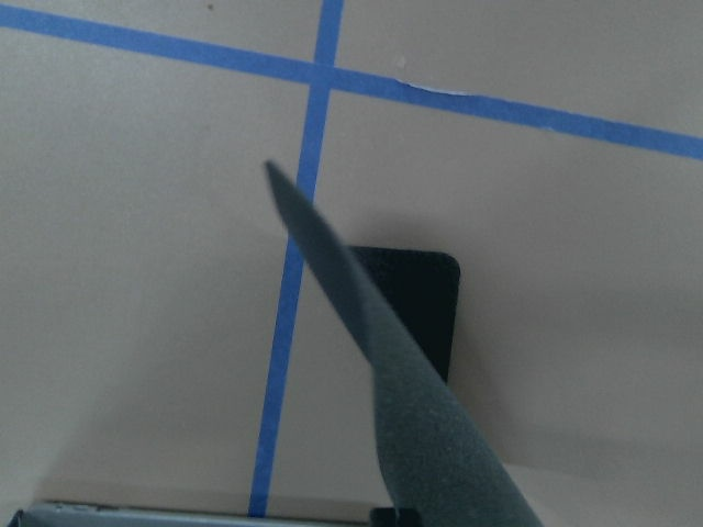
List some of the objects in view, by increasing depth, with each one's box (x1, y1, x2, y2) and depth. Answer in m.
blue tape: [0, 0, 703, 160], 0.240 m
blue tape: [248, 0, 343, 517], 0.246 m

